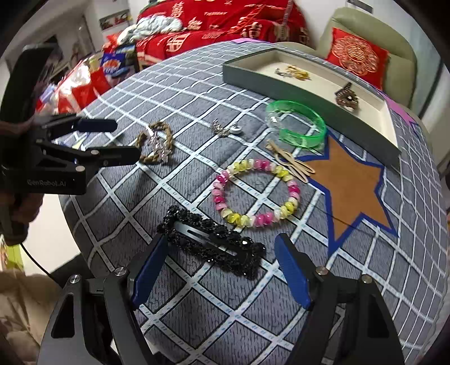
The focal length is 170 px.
I'm curious how wide the black sparkly hair clip near [213, 241] is.
=> 2.9 centimetres
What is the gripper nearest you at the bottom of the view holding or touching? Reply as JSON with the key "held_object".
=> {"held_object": "black sparkly hair accessory"}
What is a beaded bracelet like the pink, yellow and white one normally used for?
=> It is normally worn around the wrist as jewelry.
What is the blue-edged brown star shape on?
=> It is on the table's dark quilted cover with a pale diamond pattern.
Checking: how far is the grey tray near [310, 97] from my camera right now?
=> 17.2 centimetres
How far away from the viewer does the black sparkly hair clip near [213, 241] sit?
=> 12.0 centimetres
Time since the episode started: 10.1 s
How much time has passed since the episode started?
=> 10.1 s have passed since the episode started.
